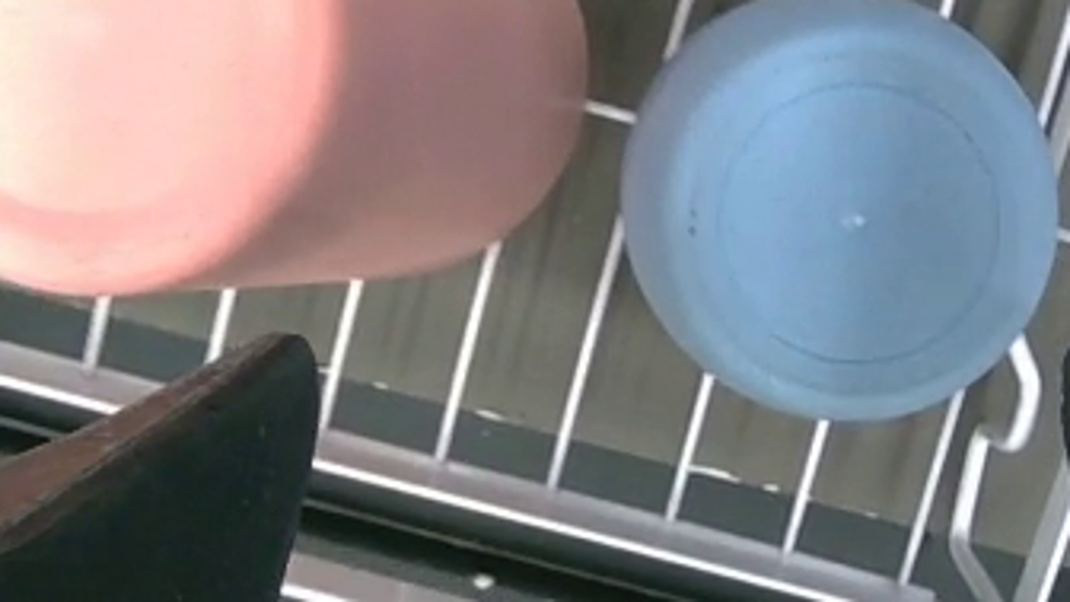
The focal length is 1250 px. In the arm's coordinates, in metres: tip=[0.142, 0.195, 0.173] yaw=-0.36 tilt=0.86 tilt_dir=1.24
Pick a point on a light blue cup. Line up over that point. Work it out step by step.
Light blue cup: at (839, 199)
Spot straight below the gripper: (692, 343)
Offset right in the picture ≈ 0.019 m
Offset up in the picture ≈ 0.019 m
Picture right, in the arm's axes = (cos(yaw), sin(yaw)) = (cos(-0.36), sin(-0.36)) = (0.936, -0.352)
Picture up, in the arm's axes = (-sin(yaw), cos(yaw)) = (0.352, 0.936)
Move = offset right × picture right + offset up × picture up = 0.019 × (0.936, -0.352) + 0.019 × (0.352, 0.936) = (0.024, 0.011) m
Target = tip + move = (0.142, 0.195) + (0.024, 0.011) = (0.166, 0.206) m
Distance to move = √(0.024² + 0.011²) = 0.026 m
Lined up to begin with (within 0.02 m)? 0.026 ≥ 0.02, so no
